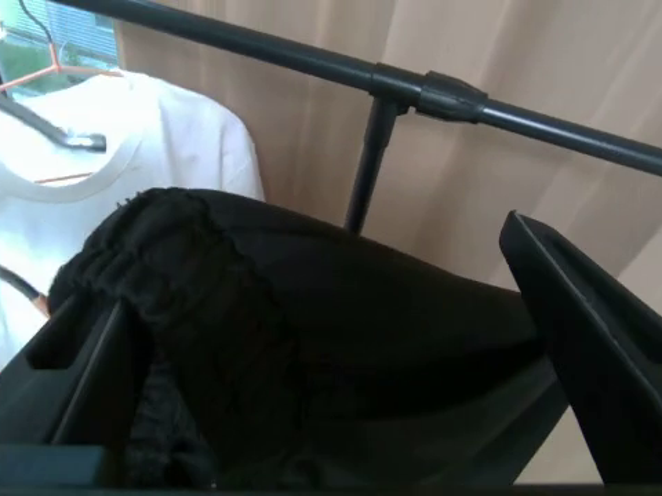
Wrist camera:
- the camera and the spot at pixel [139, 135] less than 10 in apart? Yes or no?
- No.
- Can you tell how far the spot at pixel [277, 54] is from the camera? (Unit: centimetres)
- 34.2 cm.
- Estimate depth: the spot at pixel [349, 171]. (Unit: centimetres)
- 64.2 cm.
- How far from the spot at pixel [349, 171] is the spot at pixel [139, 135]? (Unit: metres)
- 0.285 m.
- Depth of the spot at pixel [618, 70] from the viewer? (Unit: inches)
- 17.1 in.
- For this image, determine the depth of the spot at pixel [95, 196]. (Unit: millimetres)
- 508 mm.
